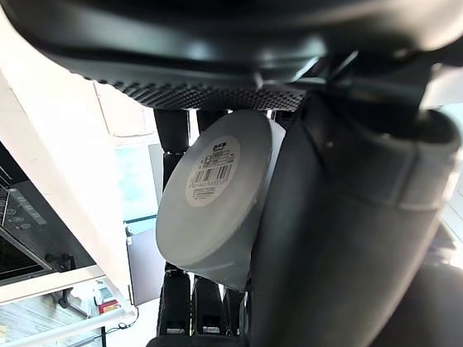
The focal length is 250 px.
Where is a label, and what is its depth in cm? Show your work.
Location: (212, 175)
Edges: (191, 204), (236, 139)
Size in pixels = √((236 − 191)² + (204 − 139)²) = 79 px
Real size ≈ 3.3 cm
Depth = focal length × real size ÷ size in pixels = 250 × 3.3 ÷ 79 = 10.4 cm
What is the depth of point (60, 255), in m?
0.561
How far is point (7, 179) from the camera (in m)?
0.351
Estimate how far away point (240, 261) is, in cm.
8.0
